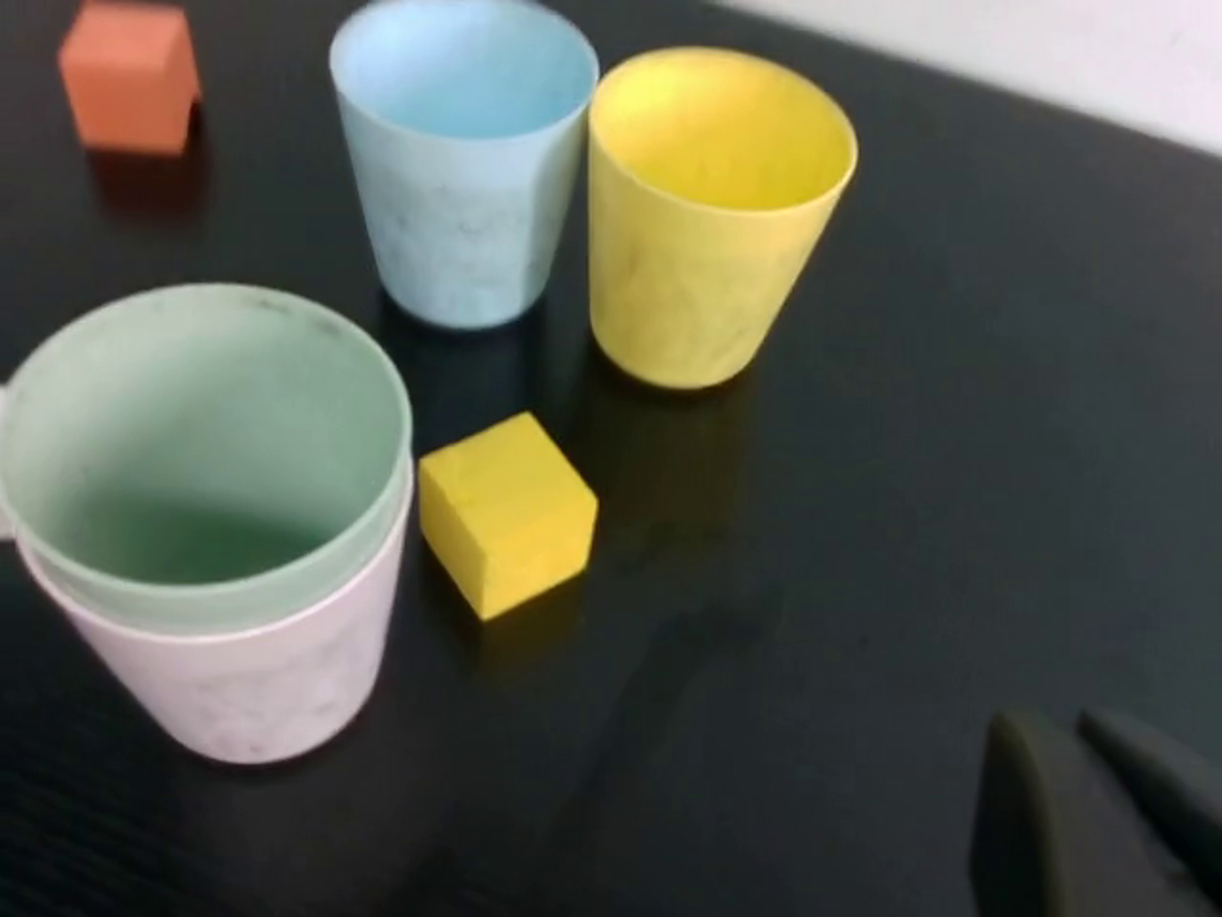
<question>How broad is the yellow cup near (716, 230)?</question>
<answer>around 7.1 centimetres</answer>
<question>What's the span of the yellow cup near (716, 230) along its longest direction?</question>
<answer>around 10.5 centimetres</answer>
